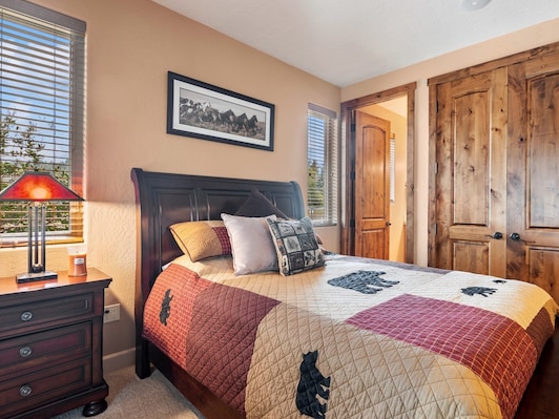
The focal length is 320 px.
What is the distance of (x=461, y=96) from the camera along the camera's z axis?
9.83 ft

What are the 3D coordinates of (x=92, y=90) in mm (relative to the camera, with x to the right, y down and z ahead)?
(-1206, -772, 2162)

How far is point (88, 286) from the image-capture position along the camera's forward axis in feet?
5.71

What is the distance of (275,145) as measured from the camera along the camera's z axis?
10.9ft

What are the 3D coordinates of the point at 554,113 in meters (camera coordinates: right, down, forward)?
(2.20, -0.76, 2.47)

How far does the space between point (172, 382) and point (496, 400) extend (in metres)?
1.66

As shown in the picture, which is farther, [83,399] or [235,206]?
[235,206]

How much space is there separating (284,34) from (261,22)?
0.25 m

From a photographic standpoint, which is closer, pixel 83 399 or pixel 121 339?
pixel 83 399

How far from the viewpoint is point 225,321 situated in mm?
1493

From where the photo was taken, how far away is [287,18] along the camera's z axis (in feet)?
8.44

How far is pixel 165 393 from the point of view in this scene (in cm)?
200

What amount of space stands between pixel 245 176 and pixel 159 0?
4.91 ft

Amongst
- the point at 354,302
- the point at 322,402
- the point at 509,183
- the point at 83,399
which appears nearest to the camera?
the point at 322,402

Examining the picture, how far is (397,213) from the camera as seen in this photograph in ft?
16.4

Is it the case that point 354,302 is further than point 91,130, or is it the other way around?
point 91,130

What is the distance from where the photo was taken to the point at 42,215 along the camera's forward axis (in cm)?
181

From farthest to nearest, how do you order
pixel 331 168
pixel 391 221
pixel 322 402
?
pixel 391 221, pixel 331 168, pixel 322 402

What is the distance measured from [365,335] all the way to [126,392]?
1667 mm

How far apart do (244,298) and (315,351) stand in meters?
0.51

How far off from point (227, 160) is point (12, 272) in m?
1.65

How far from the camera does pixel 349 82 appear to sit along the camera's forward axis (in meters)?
3.88

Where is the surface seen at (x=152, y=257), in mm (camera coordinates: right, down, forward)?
(-842, 323, 2224)
